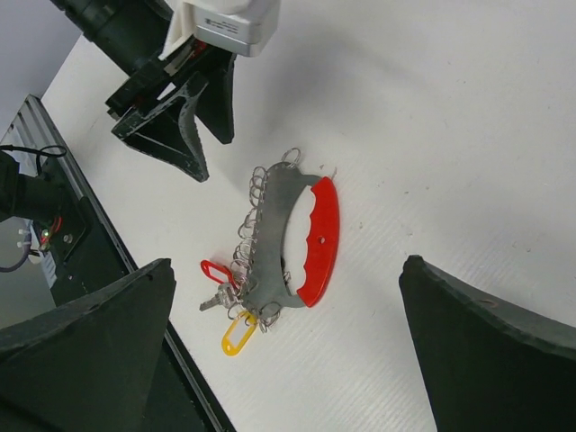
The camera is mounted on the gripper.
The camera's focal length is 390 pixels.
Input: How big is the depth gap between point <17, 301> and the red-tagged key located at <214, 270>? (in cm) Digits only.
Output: 20.1
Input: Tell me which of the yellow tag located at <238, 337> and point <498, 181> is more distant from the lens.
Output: yellow tag located at <238, 337>
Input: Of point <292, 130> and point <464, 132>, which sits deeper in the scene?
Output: point <292, 130>
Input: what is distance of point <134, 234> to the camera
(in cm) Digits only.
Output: 49.2
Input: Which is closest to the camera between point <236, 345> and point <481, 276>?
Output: point <481, 276>
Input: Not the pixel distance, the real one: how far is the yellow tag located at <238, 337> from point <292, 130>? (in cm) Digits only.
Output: 21.3
